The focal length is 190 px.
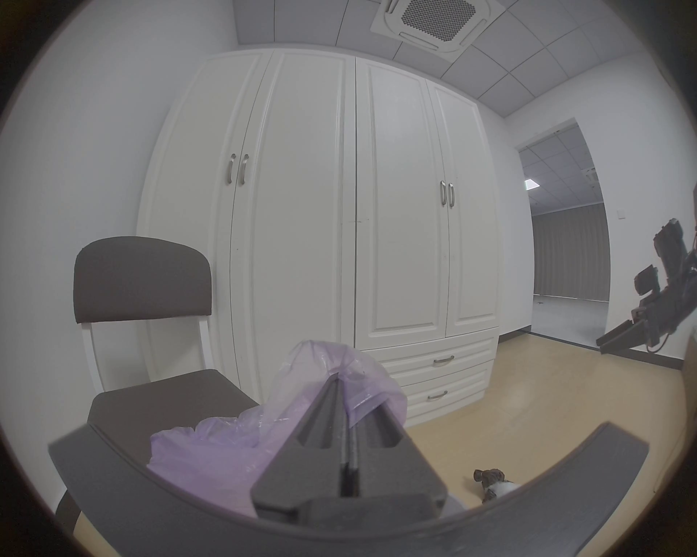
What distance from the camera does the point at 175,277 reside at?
0.387 meters

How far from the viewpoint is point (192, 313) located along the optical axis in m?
0.431

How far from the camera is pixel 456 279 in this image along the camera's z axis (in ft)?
2.364

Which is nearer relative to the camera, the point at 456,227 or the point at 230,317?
the point at 230,317

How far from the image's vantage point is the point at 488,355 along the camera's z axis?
31.50 inches

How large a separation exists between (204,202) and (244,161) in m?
0.187

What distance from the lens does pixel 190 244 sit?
48.5cm

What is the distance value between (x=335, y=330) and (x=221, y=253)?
43.9cm

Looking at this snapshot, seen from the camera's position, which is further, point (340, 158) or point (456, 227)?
point (456, 227)

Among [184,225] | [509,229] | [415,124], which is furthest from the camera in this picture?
[509,229]

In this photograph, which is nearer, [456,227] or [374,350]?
[374,350]

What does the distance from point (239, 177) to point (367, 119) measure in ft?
1.740

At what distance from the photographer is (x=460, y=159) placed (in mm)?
713

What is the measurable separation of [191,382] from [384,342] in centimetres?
60.7

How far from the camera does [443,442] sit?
1.928 ft

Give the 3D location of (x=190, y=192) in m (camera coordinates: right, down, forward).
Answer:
(-0.521, -0.289, 0.474)

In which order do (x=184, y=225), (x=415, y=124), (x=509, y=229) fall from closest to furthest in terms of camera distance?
1. (x=184, y=225)
2. (x=415, y=124)
3. (x=509, y=229)

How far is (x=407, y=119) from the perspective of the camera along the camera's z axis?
642mm

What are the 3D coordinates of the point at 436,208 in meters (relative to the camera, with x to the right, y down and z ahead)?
(0.355, -0.285, 0.685)

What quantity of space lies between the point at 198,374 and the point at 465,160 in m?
1.320

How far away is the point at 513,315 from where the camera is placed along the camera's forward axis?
64.28 inches

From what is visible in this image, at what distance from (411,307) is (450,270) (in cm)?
23.3

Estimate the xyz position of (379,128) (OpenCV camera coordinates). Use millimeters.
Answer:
(122, -596, 615)
